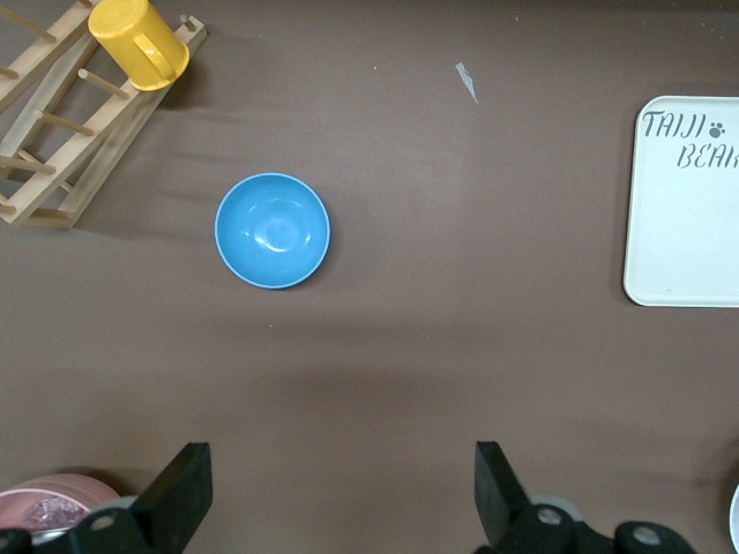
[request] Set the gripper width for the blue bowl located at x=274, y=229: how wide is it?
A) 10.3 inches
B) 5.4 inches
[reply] B
